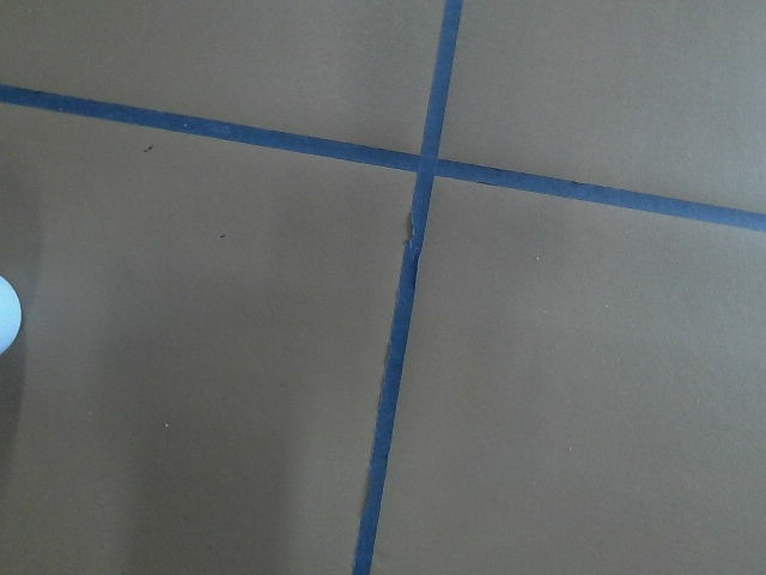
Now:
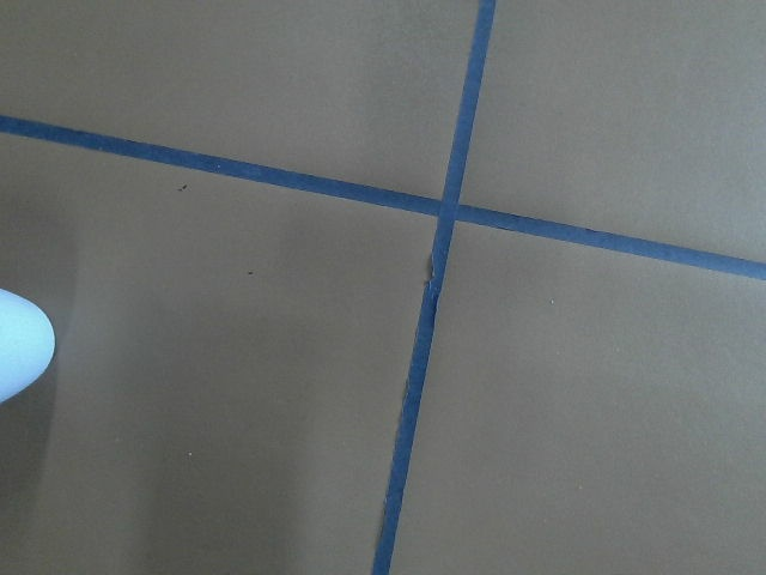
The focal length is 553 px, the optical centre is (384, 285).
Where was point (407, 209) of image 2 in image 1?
[384, 165]
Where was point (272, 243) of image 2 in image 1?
[243, 205]
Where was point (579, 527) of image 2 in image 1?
[570, 489]
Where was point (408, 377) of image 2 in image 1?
[390, 340]
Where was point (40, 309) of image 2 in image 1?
[4, 279]
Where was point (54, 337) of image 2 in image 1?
[20, 308]
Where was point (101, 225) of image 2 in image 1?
[63, 190]
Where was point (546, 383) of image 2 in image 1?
[532, 343]
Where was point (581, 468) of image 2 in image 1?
[570, 429]
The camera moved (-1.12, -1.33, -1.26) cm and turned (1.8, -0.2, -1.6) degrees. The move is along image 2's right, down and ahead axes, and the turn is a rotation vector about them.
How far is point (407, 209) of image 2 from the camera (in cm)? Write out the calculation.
Match in image 1: (384, 165)
Lens distortion: small
Corrected for the turn = (384, 165) rotated by (-1.8, 0.2, 1.6) degrees = (389, 183)
Shift in y = 183 − 209 = -26 px
Pixels from centre = 183 − 285 = -102 px
Depth = (focal length × move down − pixels from centre × move ahead) ÷ shift = (553 × (-1.33) − (-102) × (-1.26)) ÷ (-26) = (-735.49 − 128.52) ÷ (-26) = -864.01 ÷ (-26) = 33.2 cm
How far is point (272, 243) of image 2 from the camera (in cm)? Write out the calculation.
Match in image 1: (243, 205)
Lens distortion: small
Corrected for the turn = (243, 205) rotated by (-1.8, 0.2, 1.6) degrees = (248, 219)
Shift in x = 248 − 272 = -24 px
Pixels from centre = 248 − 384 = -136 px
Depth = (focal length × move right − pixels from centre × move ahead) ÷ shift = (553 × (-1.12) − (-136) × (-1.26)) ÷ (-24) = (-619.36 − 171.36) ÷ (-24) = -790.72 ÷ (-24) = 32.9 cm
